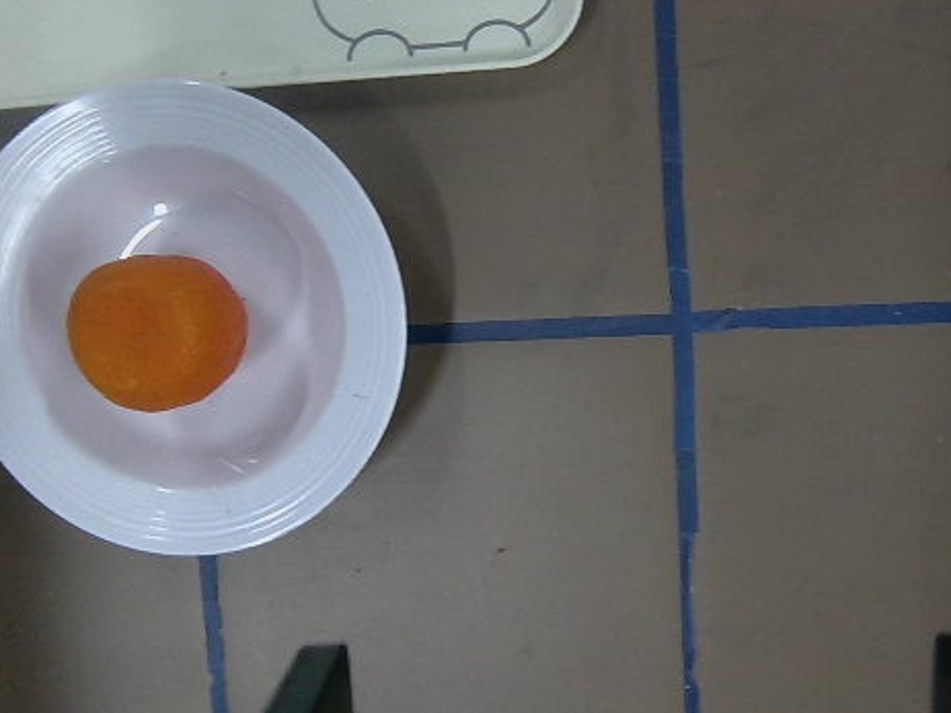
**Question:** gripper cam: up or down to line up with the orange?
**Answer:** up

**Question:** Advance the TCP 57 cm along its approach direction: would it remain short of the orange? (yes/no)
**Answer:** no

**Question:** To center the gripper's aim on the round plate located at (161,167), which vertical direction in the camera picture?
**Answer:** up

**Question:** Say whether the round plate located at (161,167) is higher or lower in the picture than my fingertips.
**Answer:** higher

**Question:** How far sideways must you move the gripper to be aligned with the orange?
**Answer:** left: 18.6 cm

